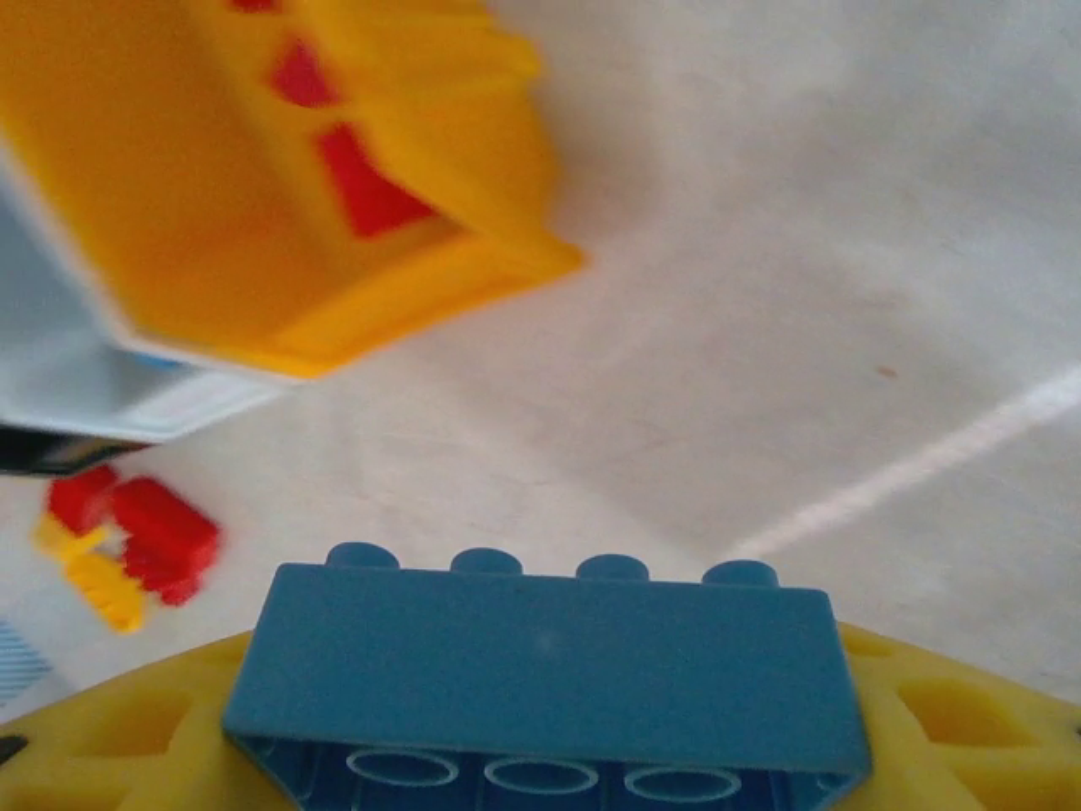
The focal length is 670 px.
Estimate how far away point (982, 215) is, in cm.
15.5
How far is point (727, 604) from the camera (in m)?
0.07
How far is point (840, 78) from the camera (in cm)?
15.4
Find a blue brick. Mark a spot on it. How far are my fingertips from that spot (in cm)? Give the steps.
Where the fingertips would meet: pixel (543, 658), depth ~ 9.3 cm
Blue brick: pixel (478, 685), depth ~ 6.5 cm
Forward = object depth - fingertip depth = 6.5 - 9.3 = -2.8 cm
Right of the fingertips ~ -0.7 cm
Down from the fingertips ~ -0.8 cm
Distance = sqrt(forward**2 + right**2 + down**2) = sqrt((-2.8)**2 + (-0.7)**2 + (-0.8)**2) = 3.0 cm
